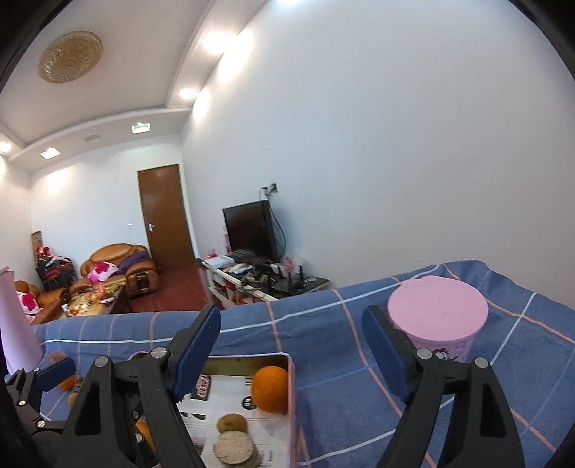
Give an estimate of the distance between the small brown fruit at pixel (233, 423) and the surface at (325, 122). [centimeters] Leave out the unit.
129.4
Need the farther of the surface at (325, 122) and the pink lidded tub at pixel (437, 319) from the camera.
surface at (325, 122)
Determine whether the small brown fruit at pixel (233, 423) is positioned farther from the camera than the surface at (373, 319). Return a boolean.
true
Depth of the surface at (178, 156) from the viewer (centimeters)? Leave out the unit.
388.0
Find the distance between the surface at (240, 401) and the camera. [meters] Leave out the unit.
0.188
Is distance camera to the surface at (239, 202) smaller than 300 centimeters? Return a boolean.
true
